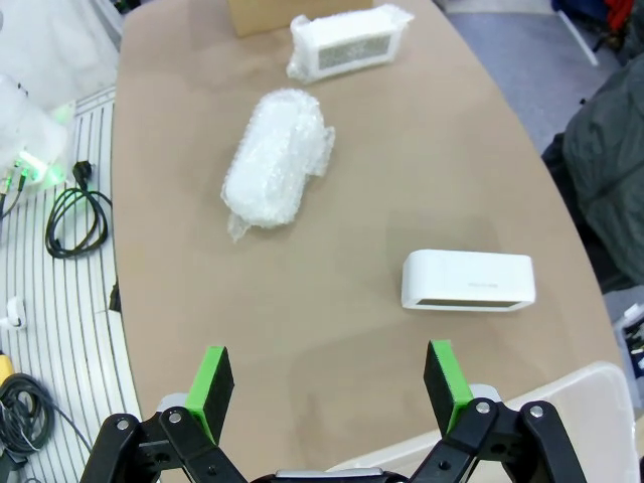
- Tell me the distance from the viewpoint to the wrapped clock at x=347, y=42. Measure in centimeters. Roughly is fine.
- About 44 centimeters from the camera.
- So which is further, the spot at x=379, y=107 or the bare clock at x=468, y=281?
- The spot at x=379, y=107, I'd say.
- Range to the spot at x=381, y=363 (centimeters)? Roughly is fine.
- Its depth is about 38 centimeters.
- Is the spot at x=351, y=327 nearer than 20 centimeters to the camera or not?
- no
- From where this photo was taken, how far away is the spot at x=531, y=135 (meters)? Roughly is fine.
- Depth: 1.54 meters.
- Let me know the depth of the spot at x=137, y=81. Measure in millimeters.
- It's about 527 millimeters away.
